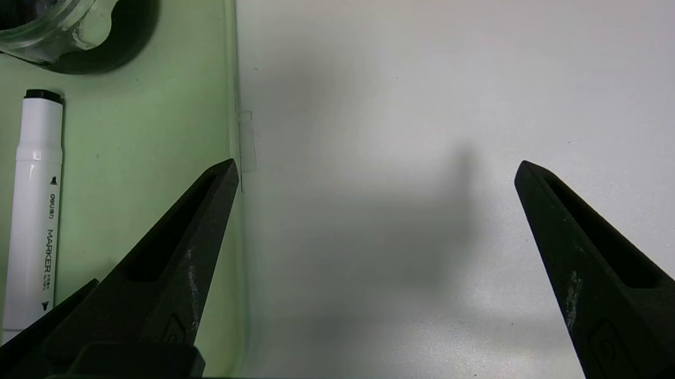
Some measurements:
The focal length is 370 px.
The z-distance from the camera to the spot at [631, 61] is 16.5 centimeters.
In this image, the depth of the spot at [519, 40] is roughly 17.3 centimeters.
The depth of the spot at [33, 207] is 17.5 centimeters.
